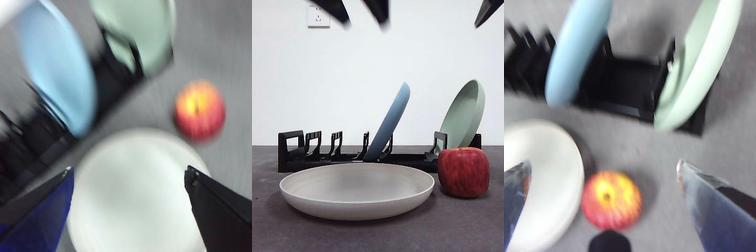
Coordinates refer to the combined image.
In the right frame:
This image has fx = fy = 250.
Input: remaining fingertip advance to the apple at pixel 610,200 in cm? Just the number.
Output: 11.6
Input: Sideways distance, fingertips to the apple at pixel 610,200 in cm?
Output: 0.6 to the right
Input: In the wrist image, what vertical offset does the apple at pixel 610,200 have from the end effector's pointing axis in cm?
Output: 11.7 down
